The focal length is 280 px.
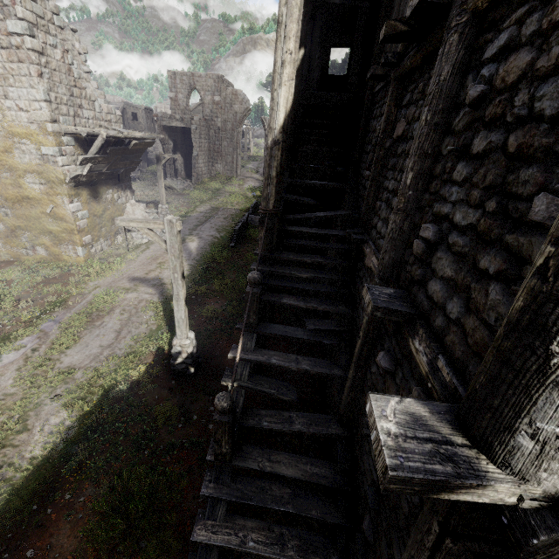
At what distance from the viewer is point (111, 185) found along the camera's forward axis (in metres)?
16.3

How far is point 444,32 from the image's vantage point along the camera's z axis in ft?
9.87

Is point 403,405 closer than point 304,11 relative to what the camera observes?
Yes

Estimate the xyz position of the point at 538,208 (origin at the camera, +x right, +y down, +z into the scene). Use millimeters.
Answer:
(1402, -385, 1513)

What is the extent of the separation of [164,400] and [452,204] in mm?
8161

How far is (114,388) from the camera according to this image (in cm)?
795

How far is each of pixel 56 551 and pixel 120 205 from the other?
16618 mm

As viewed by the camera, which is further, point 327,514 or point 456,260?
point 327,514

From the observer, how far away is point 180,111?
107 ft

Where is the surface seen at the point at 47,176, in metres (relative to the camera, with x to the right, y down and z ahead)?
(-10.54, -4.66, 12.70)

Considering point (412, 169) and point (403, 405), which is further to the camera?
point (412, 169)

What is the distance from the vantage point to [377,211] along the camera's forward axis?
5023 mm

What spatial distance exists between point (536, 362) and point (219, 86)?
37.9 m

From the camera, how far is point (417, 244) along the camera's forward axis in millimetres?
2803

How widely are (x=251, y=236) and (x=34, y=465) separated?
50.9 feet

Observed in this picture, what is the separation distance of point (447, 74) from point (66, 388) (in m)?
10.3

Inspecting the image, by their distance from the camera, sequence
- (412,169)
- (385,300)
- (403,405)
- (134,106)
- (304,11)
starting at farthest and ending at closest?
(134,106) > (304,11) > (412,169) > (385,300) > (403,405)

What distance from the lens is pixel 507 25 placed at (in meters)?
2.11

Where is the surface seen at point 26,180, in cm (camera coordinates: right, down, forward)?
(-1160, -455, 1282)

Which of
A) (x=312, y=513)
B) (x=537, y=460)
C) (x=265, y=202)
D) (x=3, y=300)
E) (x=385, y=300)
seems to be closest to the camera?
(x=537, y=460)

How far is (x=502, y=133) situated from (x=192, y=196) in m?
27.2

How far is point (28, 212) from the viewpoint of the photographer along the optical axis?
13.4m

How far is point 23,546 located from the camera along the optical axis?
496 cm
